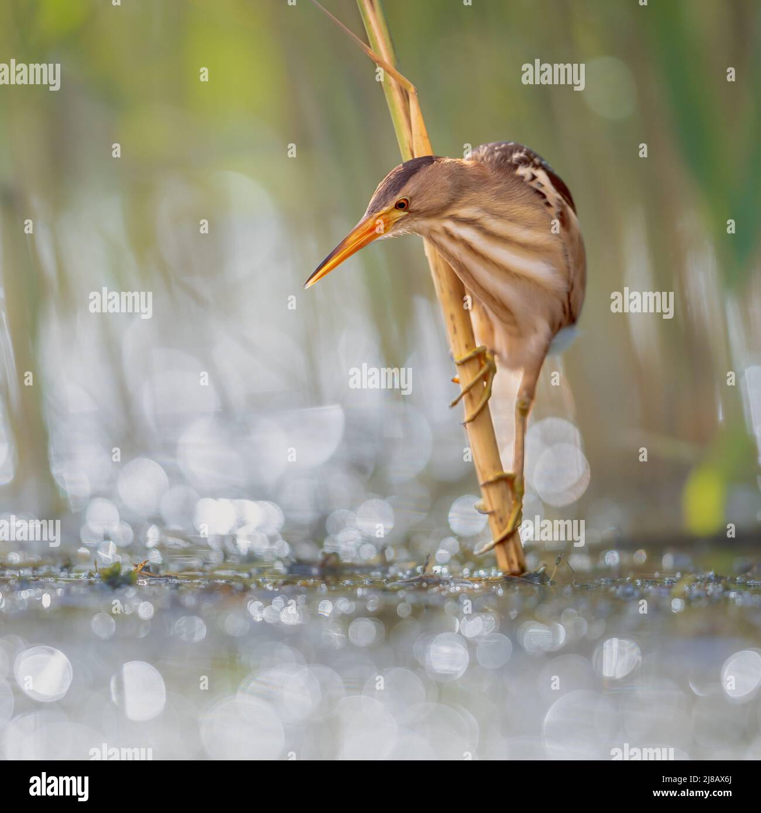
- Give the depth of the little bittern relative to the camera. Use inches.
- 17.8 inches
- Please tell me the depth of the point at <483, 199> as seen from the camera. Use inches.
- 17.9 inches
- distance camera the point at <427, 76>
Use inches.
- 20.7 inches
- If I drew a straight line from the point at <657, 294> to the little bittern near <490, 258>, how long would it be (inches)?
- 4.5 inches
